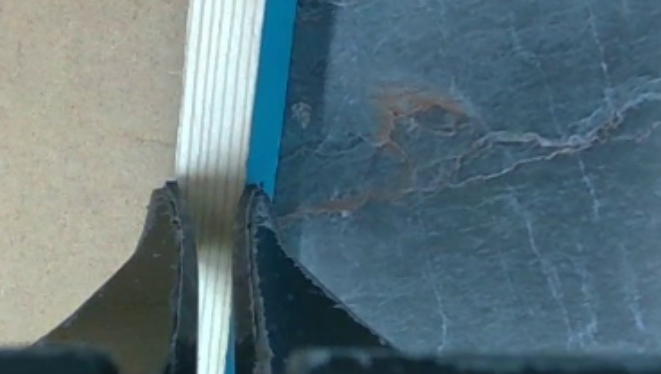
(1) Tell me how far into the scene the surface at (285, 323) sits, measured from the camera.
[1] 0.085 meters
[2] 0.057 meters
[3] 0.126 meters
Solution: [1] 0.085 meters
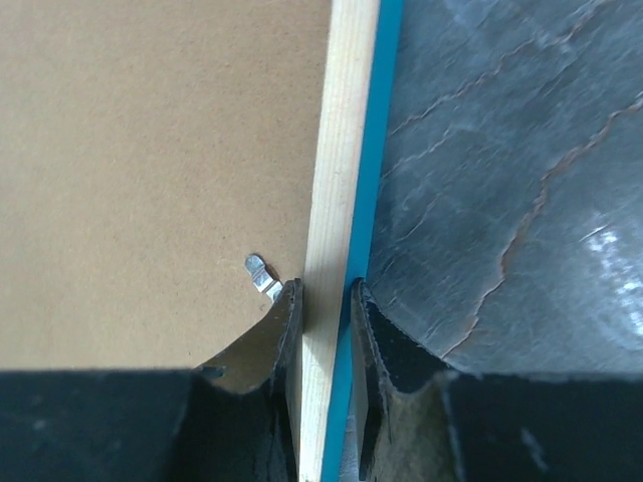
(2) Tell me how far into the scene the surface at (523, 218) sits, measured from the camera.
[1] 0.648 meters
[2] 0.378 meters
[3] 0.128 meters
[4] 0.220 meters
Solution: [3] 0.128 meters
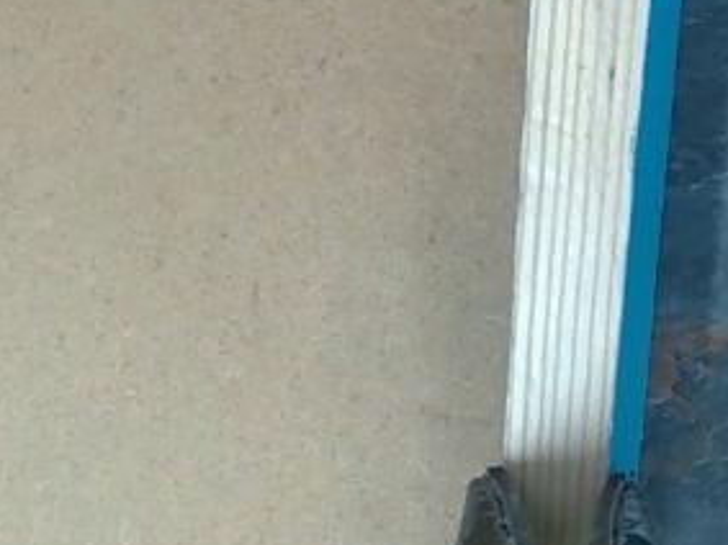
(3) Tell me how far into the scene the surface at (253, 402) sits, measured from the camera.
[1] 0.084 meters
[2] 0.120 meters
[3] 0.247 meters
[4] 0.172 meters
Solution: [4] 0.172 meters
